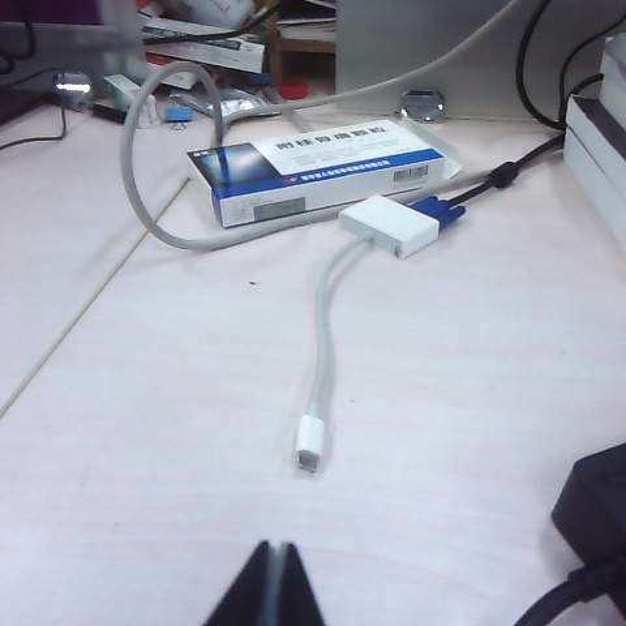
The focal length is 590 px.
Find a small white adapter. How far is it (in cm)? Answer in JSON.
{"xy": [399, 228], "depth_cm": 39.3}
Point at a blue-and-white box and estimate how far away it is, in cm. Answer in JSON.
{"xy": [275, 176], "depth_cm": 43.2}
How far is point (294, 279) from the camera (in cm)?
36.9
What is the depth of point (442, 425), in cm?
27.4
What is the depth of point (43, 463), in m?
0.26
